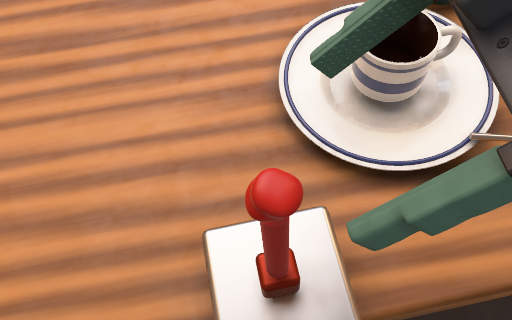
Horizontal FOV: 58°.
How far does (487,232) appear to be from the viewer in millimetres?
497

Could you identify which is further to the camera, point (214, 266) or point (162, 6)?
point (162, 6)

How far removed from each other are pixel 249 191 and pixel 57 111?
0.434 metres

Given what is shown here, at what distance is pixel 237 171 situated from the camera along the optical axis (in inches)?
21.70

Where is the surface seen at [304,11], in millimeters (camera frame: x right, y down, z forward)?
(71, -217, 677)

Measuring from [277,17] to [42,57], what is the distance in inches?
13.43

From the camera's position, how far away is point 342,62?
0.287m

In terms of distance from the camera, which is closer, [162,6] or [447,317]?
[162,6]

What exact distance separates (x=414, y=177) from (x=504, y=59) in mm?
375

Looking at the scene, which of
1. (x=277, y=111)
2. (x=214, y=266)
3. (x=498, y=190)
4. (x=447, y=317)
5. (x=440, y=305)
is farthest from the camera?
(x=447, y=317)

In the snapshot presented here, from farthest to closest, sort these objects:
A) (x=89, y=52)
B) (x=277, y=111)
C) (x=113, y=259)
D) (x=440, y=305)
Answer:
1. (x=89, y=52)
2. (x=277, y=111)
3. (x=113, y=259)
4. (x=440, y=305)

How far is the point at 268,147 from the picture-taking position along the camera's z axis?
0.565 meters

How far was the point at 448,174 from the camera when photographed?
0.619ft

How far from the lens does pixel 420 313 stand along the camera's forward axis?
0.486 metres

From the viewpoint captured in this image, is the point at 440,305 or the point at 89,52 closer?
the point at 440,305

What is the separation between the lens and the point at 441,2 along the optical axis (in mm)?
657

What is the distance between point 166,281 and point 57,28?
0.429m

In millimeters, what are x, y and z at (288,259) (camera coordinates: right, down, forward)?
(26, 79, 370)

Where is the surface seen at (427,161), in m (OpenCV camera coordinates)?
(0.192, 0.002, 0.519)

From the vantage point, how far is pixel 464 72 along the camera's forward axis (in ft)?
1.914

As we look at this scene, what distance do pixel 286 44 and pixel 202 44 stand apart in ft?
0.389

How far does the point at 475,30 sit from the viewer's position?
18.9 centimetres

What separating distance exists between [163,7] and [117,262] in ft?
1.287
